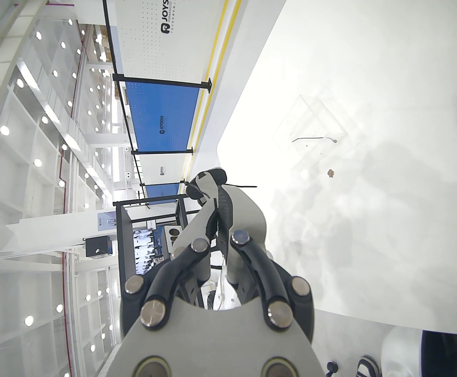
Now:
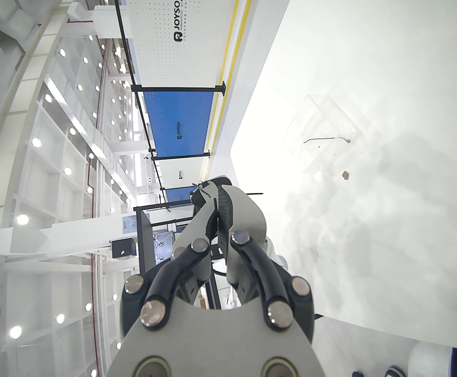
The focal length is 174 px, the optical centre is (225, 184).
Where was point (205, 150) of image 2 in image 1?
[188, 146]
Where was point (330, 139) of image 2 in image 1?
[318, 139]
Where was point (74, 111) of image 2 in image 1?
[47, 98]
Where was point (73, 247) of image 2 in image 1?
[42, 244]
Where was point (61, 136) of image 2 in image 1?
[32, 125]
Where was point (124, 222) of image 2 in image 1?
[100, 219]
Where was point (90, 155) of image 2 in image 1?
[63, 147]
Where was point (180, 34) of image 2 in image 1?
[167, 26]
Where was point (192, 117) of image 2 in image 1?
[176, 112]
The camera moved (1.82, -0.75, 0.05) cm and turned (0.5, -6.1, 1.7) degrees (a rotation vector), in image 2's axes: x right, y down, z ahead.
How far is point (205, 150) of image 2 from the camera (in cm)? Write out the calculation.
In image 1: (188, 146)
Lens distortion: small
Without the rotation = (188, 146) rotated by (-0.5, 6.1, -1.7) degrees = (206, 149)
Parallax in x = 206 − 205 = 1 px, too small to triangulate
Depth ≈ 283.6 cm
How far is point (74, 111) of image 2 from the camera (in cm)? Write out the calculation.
In image 1: (47, 98)
Lens distortion: too large to triangulate
Depth ≈ 339.5 cm
